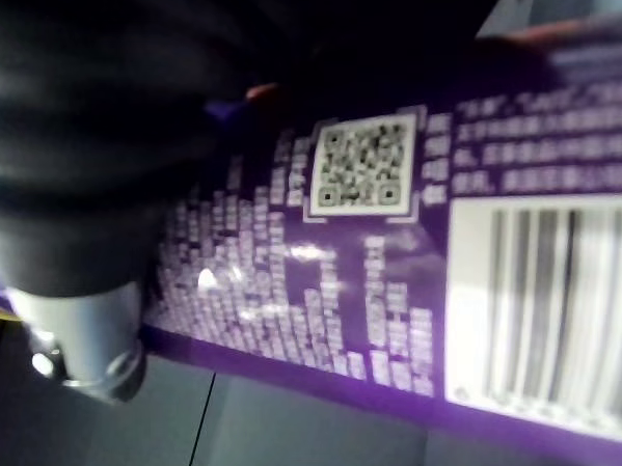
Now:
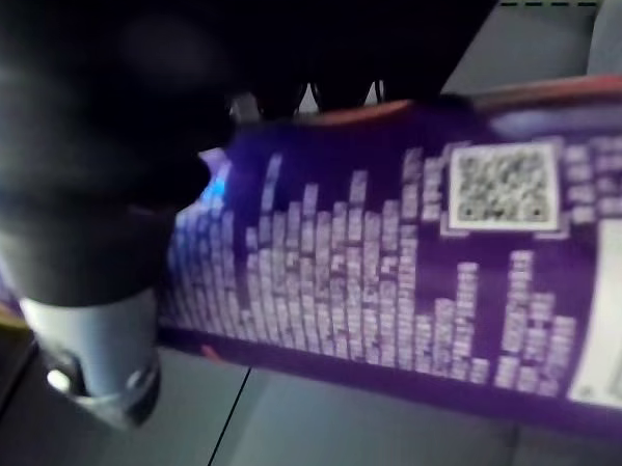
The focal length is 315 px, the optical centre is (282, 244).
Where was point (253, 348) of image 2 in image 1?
on the gripper
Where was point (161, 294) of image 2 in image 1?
on the gripper
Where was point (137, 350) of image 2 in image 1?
on the gripper
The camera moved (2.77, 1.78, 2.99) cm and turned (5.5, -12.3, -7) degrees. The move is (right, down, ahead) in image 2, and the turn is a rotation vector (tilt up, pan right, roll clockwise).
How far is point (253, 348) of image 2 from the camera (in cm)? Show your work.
Match in image 1: it moves with the camera, so can't triangulate
Depth by eye ≈ 7.3 cm
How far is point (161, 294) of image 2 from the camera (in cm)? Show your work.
Match in image 1: it moves with the camera, so can't triangulate
Depth by eye ≈ 7.8 cm
